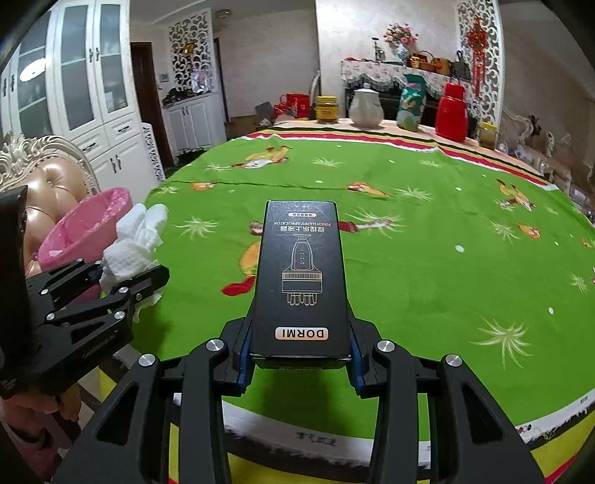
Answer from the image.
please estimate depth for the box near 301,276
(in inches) 3.8 in
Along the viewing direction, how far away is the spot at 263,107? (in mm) 3537 mm
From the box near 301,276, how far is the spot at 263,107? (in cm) 423.2 cm
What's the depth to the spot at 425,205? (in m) 0.303 m
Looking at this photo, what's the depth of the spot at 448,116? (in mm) 636 mm
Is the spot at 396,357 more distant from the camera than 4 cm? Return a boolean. True
